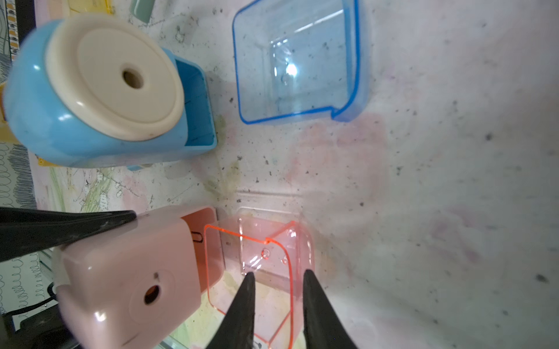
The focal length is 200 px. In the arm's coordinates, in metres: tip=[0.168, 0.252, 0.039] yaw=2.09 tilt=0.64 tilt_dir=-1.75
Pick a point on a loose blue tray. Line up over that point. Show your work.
Loose blue tray: pixel (296, 66)
Going straight down, the gripper lands at: (302, 255)
Error right in the image: about -0.003 m
Error up in the image: about 0.104 m
Image right, in the arm's axes = (cos(yaw), sin(yaw)) = (cos(2.09), sin(2.09)) = (-0.496, 0.868)
Image up, in the arm's axes = (-sin(yaw), cos(yaw)) = (-0.868, -0.496)
Move = error right * image right + error up * image up = -0.003 * (-0.496, 0.868) + 0.104 * (-0.868, -0.496) = (-0.089, -0.054) m
Target = tip + move = (0.168, 0.252) + (-0.089, -0.054) = (0.079, 0.198) m
Distance to move = sqrt((-0.089)^2 + (-0.054)^2) = 0.104 m
Lined up before moving (within 0.02 m)? 0.104 >= 0.02, so no
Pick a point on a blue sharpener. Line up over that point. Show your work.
Blue sharpener: pixel (90, 90)
Going straight down, the gripper lands at: (302, 255)
Error right in the image: about -0.052 m
Error up in the image: about 0.080 m
Image right, in the arm's axes = (cos(yaw), sin(yaw)) = (cos(2.09), sin(2.09)) = (-0.496, 0.868)
Image up, in the arm's axes = (-sin(yaw), cos(yaw)) = (-0.868, -0.496)
Move = error right * image right + error up * image up = -0.052 * (-0.496, 0.868) + 0.080 * (-0.868, -0.496) = (-0.044, -0.085) m
Target = tip + move = (0.168, 0.252) + (-0.044, -0.085) = (0.124, 0.167) m
Distance to move = sqrt((-0.044)^2 + (-0.085)^2) = 0.096 m
Lined up before moving (within 0.02 m)? 0.096 >= 0.02, so no
